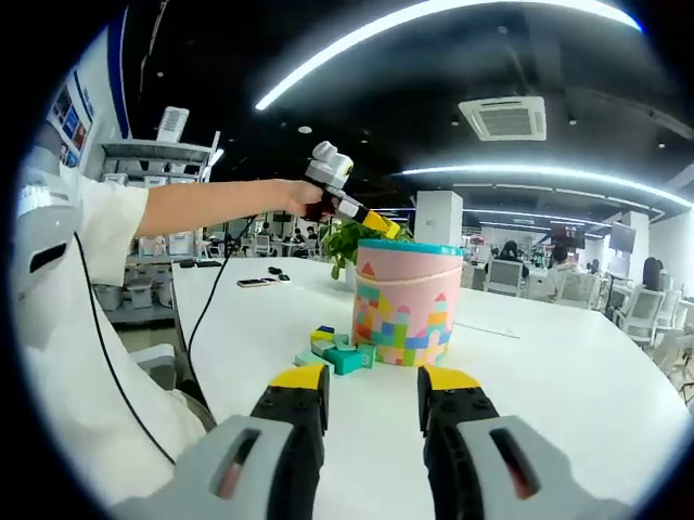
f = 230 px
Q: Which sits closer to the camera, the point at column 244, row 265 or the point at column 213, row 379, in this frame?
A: The point at column 213, row 379
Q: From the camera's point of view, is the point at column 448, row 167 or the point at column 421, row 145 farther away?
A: The point at column 448, row 167
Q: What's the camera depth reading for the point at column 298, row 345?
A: 0.39 m
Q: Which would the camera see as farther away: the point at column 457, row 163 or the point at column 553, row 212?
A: The point at column 553, row 212
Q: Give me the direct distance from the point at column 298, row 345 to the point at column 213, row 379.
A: 0.18 m
